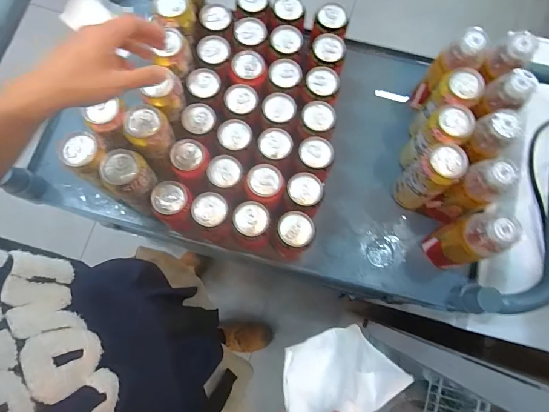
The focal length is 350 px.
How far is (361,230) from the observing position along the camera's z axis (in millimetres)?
654

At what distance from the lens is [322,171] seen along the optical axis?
569mm

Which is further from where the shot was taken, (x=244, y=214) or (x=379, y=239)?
(x=379, y=239)

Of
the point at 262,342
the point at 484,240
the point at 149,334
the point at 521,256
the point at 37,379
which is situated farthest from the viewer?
the point at 262,342

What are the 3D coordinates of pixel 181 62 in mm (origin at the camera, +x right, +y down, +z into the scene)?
(-151, -232, 569)

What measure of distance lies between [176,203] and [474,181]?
1.491ft

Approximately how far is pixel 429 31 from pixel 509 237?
71.43 inches

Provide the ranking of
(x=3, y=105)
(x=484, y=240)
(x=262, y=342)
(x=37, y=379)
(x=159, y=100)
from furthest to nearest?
(x=262, y=342) > (x=159, y=100) > (x=484, y=240) > (x=3, y=105) > (x=37, y=379)

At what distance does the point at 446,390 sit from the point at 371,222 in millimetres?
444

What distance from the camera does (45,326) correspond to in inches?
11.17

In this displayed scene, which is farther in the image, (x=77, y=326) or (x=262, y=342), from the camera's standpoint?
(x=262, y=342)

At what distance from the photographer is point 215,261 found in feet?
4.626

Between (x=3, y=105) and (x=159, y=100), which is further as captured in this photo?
(x=159, y=100)

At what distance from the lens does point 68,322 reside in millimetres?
310

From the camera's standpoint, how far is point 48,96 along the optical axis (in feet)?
1.193

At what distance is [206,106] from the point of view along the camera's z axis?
586 mm

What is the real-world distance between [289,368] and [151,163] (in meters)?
0.389

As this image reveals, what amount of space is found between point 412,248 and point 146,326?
1.536 feet

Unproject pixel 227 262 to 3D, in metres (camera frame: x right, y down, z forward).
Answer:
(-0.188, 0.224, 1.404)

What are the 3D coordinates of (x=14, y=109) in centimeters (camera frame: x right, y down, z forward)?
(-26.1, -9.6, 35.5)

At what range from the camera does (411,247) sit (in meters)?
0.644

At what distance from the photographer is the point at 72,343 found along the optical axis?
0.973 feet

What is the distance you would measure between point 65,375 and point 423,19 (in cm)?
219.1
